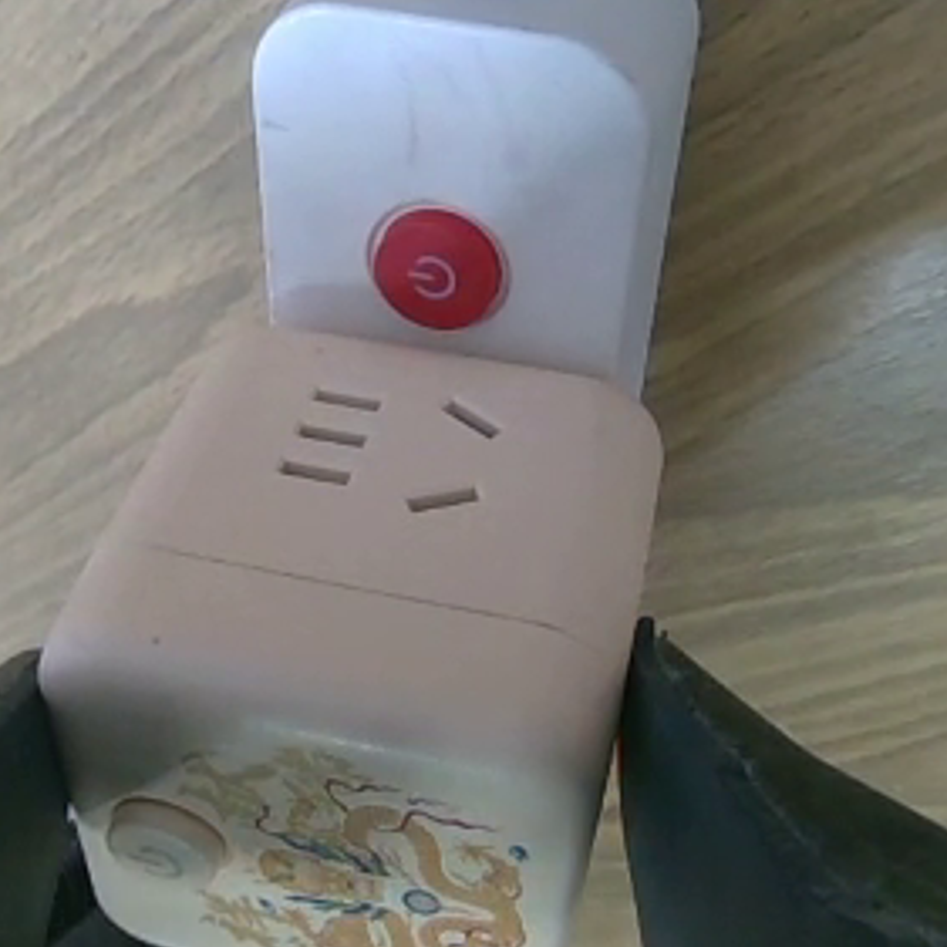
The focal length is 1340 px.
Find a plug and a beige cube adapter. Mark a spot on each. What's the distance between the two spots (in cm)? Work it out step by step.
Plug: pixel (466, 143), depth ≈ 14.5 cm
Beige cube adapter: pixel (338, 648), depth ≈ 12.7 cm
Offset in the image plane ≈ 5.5 cm
Depth offset = 14.5 - 12.7 = 1.8 cm
Total distance = sqrt(offset in the image plane^2 + depth offset^2) = sqrt(5.5^2 + 1.8^2) = 5.8 cm
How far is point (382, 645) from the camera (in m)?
0.128
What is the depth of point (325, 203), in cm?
15.7
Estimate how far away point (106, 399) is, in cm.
25.5
